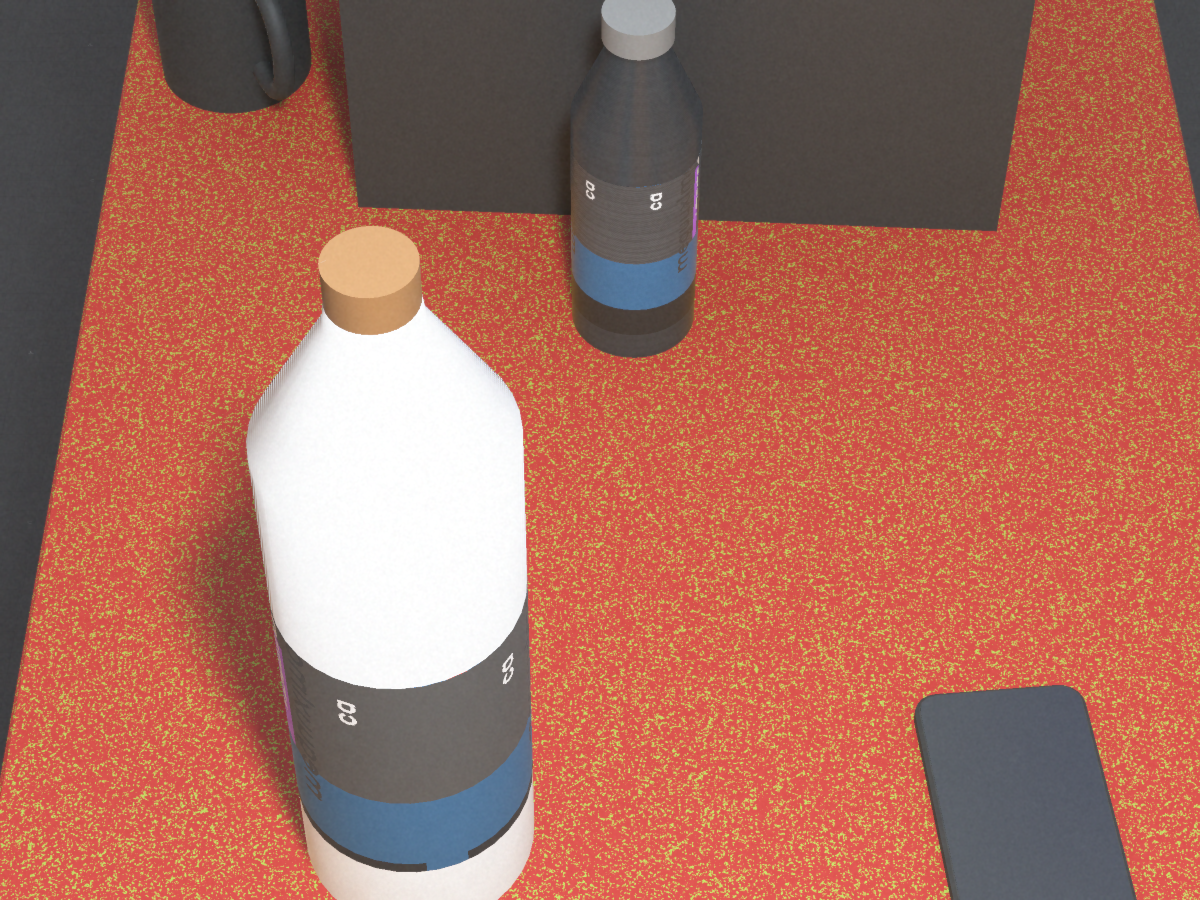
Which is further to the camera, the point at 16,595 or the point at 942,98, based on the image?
the point at 16,595

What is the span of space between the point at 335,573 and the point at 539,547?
0.937 feet

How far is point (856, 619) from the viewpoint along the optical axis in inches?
42.34

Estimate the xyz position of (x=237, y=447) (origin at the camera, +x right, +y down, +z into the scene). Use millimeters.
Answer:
(-157, -1, 1135)

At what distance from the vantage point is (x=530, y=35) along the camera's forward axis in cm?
114.6

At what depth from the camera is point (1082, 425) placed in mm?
1145

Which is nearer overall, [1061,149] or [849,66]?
[849,66]

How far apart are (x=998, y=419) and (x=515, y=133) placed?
0.254 m

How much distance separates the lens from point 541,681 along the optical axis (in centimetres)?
105.5

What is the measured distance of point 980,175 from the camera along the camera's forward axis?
3.924ft

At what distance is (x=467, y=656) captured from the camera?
863mm

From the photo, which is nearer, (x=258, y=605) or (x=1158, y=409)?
(x=258, y=605)

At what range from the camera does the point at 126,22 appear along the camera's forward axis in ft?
7.408

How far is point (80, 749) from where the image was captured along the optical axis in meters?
1.033

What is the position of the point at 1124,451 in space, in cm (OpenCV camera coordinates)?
(22.8, 0.1, 113.5)

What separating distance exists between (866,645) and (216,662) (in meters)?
0.265

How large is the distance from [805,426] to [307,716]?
0.327 meters

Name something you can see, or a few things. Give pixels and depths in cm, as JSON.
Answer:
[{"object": "mug", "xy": [233, 51], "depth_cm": 124.4}]
